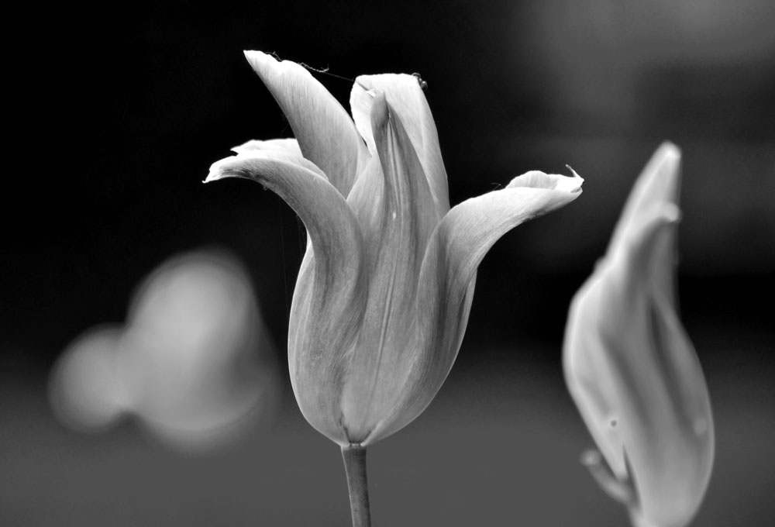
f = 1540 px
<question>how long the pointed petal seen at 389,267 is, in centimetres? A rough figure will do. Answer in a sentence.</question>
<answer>In the real world, the longest dimension of the pointed petal seen at 389,267 is about 6 cm.</answer>
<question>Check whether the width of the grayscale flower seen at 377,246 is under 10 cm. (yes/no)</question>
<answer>yes</answer>
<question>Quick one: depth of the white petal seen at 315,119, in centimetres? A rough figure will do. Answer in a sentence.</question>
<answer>From where the picture was taken, the white petal seen at 315,119 is about 29 cm away.</answer>
